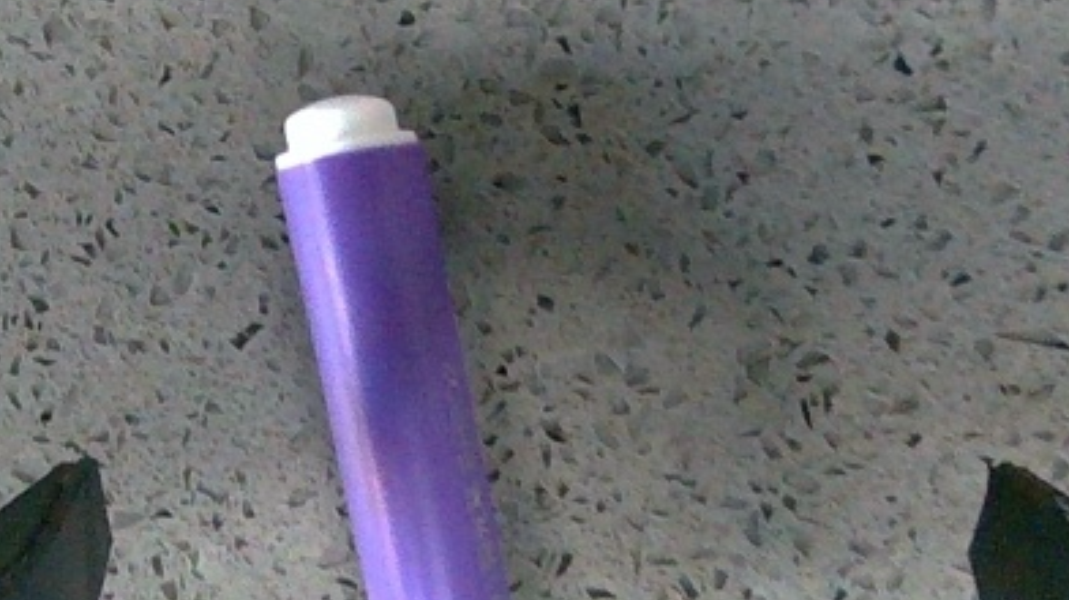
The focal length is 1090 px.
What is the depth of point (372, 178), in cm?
11.4
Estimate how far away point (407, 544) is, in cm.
11.6
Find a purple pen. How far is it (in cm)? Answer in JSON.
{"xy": [355, 178], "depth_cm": 11.3}
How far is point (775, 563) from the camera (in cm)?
12.5
